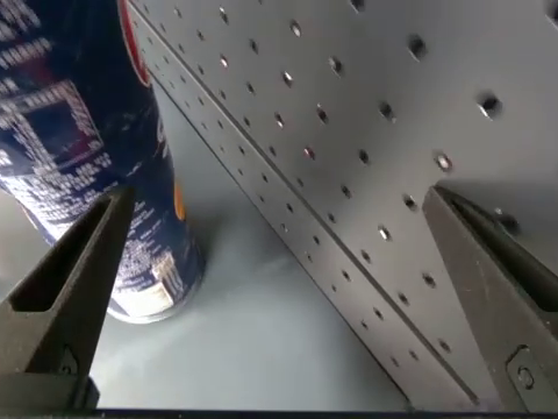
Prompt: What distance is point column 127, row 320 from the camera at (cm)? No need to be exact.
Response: About 24 centimeters from the camera.

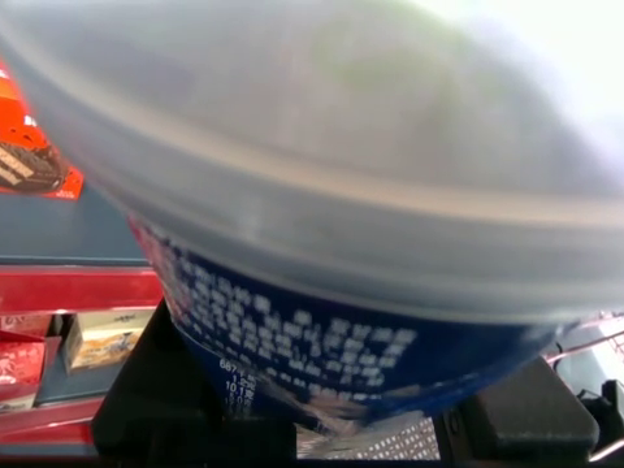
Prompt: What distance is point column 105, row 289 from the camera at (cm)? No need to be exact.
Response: About 37 centimeters from the camera.

